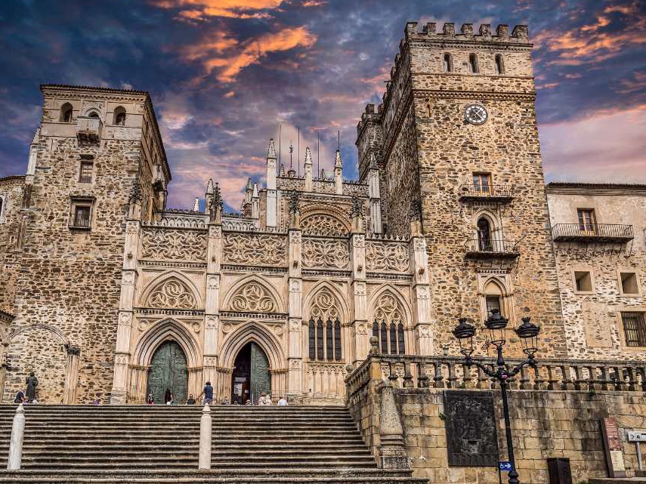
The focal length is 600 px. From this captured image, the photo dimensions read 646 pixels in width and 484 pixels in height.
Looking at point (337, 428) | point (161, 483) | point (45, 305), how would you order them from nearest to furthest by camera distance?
point (161, 483), point (337, 428), point (45, 305)

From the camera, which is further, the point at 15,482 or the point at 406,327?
the point at 406,327

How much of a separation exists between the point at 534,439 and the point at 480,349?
37.3ft

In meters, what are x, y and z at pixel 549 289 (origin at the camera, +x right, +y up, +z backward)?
(11.42, -2.40, -29.90)

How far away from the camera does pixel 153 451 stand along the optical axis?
1620 cm

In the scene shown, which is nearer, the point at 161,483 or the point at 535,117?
the point at 161,483

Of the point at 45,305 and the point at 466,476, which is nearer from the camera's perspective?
the point at 466,476

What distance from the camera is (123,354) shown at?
86.2 ft

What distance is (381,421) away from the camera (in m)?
15.9

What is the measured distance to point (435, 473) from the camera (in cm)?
1613

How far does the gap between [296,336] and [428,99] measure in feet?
49.0

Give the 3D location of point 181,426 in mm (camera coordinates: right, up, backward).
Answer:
(-4284, -5619, -18104)

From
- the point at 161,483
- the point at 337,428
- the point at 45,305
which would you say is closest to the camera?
the point at 161,483

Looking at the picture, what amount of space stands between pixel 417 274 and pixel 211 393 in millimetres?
11405

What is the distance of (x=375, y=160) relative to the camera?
4521cm

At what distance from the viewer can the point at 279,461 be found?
15.7 metres

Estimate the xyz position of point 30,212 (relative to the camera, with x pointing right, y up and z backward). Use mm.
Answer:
(-14569, 1465, -29927)

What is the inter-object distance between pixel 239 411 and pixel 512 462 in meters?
9.71

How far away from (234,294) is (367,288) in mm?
6466

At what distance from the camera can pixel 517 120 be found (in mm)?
32856

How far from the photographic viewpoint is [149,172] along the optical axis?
3493 cm

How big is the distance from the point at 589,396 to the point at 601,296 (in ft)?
47.4

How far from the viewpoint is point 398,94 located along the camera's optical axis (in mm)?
36321
